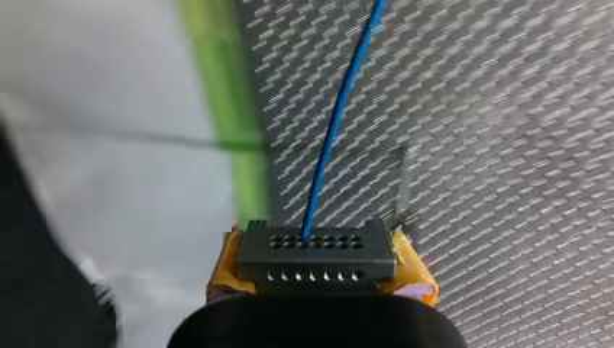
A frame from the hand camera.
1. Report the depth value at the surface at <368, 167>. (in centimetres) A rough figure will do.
The surface at <368, 167> is at a depth of 44 cm.
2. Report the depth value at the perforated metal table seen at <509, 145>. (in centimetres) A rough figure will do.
The perforated metal table seen at <509, 145> is at a depth of 39 cm.
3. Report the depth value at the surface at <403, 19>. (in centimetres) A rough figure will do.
The surface at <403, 19> is at a depth of 36 cm.
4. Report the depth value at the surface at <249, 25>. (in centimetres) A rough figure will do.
The surface at <249, 25> is at a depth of 40 cm.
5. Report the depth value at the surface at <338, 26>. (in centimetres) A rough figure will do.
The surface at <338, 26> is at a depth of 38 cm.
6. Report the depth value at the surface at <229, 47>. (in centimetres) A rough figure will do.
The surface at <229, 47> is at a depth of 41 cm.
